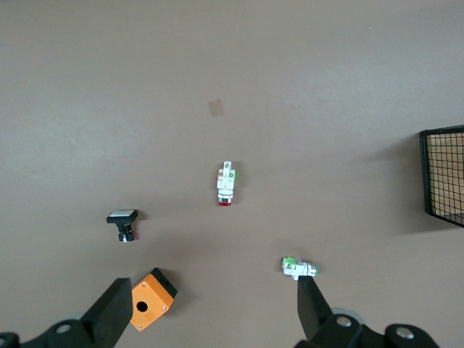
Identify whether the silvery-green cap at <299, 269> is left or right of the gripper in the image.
The answer is right.
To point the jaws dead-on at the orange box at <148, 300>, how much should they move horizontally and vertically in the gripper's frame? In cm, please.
The alignment correction needed for the orange box at <148, 300> in the gripper's own frame is 14.7 cm left and 19.5 cm down.
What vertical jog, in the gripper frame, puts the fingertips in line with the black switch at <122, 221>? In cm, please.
The TCP, moving up or down in the gripper's own frame to center on the black switch at <122, 221>, needs to go 5.5 cm down.
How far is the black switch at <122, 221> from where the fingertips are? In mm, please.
Distance is 424 mm.
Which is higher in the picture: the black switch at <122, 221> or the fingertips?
The black switch at <122, 221> is higher in the picture.
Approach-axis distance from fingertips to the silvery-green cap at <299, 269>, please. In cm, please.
34.5 cm along the approach axis.
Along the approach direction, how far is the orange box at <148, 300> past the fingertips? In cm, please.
33.3 cm from the fingertips.
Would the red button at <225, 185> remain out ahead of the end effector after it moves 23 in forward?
Nope.
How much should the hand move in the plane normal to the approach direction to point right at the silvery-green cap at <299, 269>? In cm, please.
Move the gripper 13.0 cm right and 13.9 cm down.
